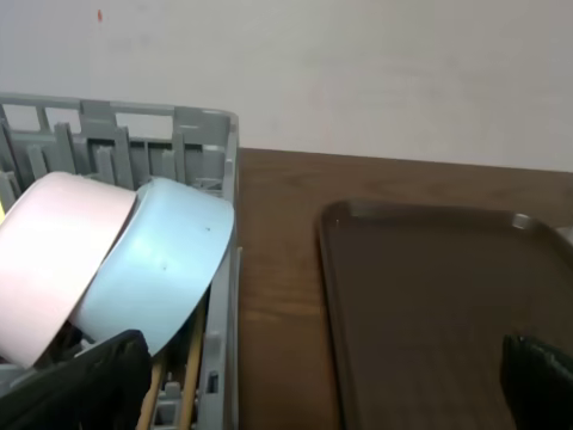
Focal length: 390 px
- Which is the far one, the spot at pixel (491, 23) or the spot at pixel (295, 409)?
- the spot at pixel (491, 23)
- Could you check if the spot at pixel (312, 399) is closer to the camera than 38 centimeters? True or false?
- true
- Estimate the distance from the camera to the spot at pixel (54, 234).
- 19.9 centimeters
